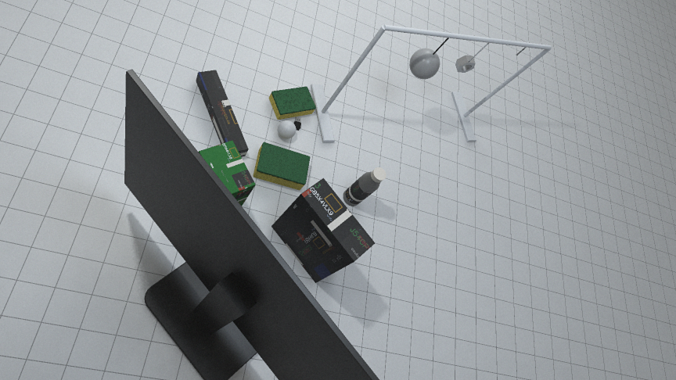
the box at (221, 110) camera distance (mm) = 1006
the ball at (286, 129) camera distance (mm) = 1050
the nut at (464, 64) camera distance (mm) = 1067
